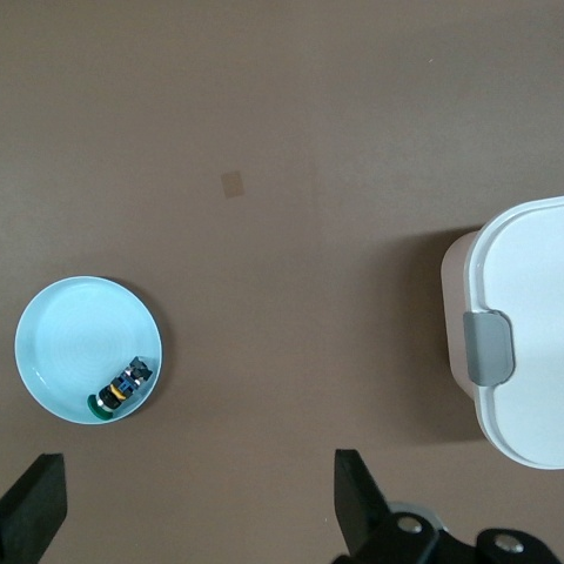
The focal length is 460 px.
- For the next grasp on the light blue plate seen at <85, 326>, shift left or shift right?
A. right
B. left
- B
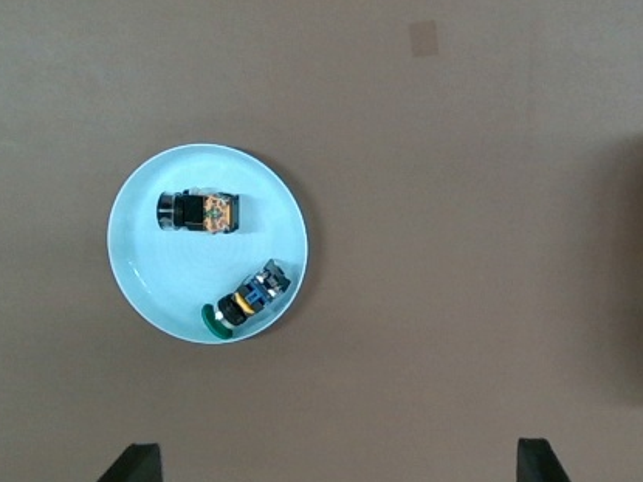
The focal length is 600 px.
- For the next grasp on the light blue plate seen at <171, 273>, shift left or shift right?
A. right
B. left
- B
